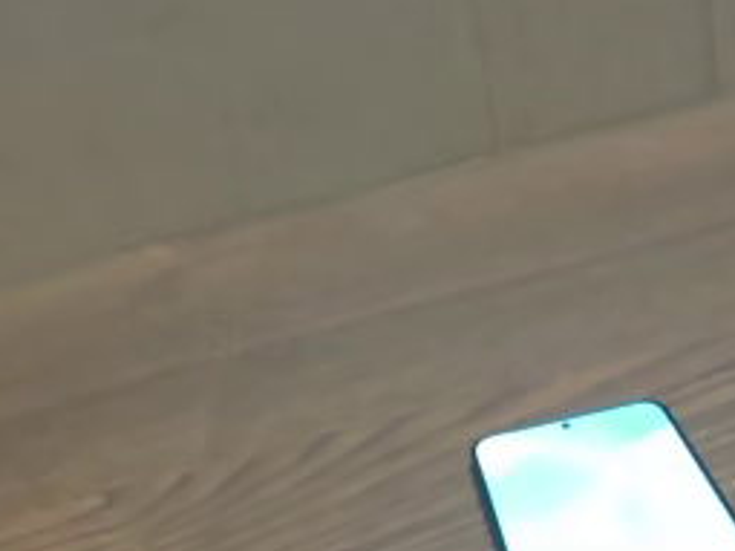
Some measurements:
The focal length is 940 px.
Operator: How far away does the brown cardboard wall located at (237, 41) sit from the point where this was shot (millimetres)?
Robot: around 581 millimeters
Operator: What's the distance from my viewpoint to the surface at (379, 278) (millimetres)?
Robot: around 514 millimeters
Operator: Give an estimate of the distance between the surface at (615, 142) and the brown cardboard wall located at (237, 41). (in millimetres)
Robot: around 244 millimeters
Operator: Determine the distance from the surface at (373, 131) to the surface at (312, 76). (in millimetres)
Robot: around 54 millimeters
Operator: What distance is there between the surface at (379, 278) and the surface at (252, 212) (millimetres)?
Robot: around 147 millimeters
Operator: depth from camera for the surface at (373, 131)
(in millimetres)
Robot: around 618 millimeters
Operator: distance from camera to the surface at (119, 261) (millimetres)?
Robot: around 613 millimeters
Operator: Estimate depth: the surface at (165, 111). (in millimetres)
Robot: around 591 millimeters
